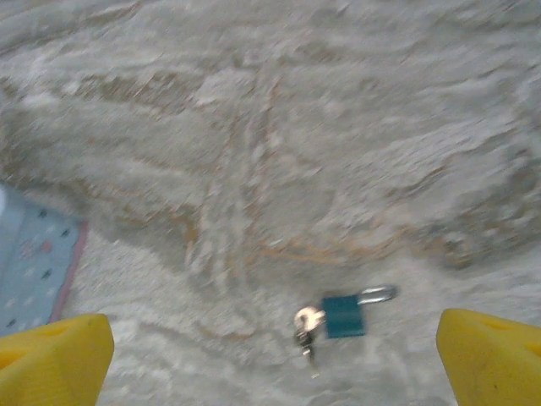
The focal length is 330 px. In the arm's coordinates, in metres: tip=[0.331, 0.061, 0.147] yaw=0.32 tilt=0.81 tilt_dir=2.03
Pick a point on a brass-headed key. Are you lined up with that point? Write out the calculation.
Brass-headed key: pixel (308, 321)
Spot straight below the gripper: (304, 324)
Error right in the picture ≈ 0.003 m
Error up in the picture ≈ 0.002 m
Picture right, in the arm's axes = (cos(yaw), sin(yaw)) = (cos(0.32), sin(0.32)) = (0.949, 0.315)
Picture up, in the arm's axes = (-sin(yaw), cos(yaw)) = (-0.315, 0.949)
Move = error right * picture right + error up * picture up = 0.003 * (0.949, 0.315) + 0.002 * (-0.315, 0.949) = (0.002, 0.003) m
Goal = tip + move = (0.331, 0.061) + (0.002, 0.003) = (0.333, 0.064) m
Distance to move = sqrt(0.002^2 + 0.003^2) = 0.004 m
Lined up (within 0.02 m)? 0.004 < 0.02, so yes
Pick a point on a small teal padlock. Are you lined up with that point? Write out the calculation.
Small teal padlock: pixel (344, 315)
Spot straight below the gripper: (304, 324)
Error right in the picture ≈ 0.026 m
Error up in the picture ≈ 0.005 m
Picture right, in the arm's axes = (cos(yaw), sin(yaw)) = (cos(0.32), sin(0.32)) = (0.949, 0.315)
Picture up, in the arm's axes = (-sin(yaw), cos(yaw)) = (-0.315, 0.949)
Move = error right * picture right + error up * picture up = 0.026 * (0.949, 0.315) + 0.005 * (-0.315, 0.949) = (0.023, 0.013) m
Goal = tip + move = (0.331, 0.061) + (0.023, 0.013) = (0.354, 0.074) m
Distance to move = sqrt(0.023^2 + 0.013^2) = 0.026 m
Lined up (within 0.02 m)? 0.026 >= 0.02, so no
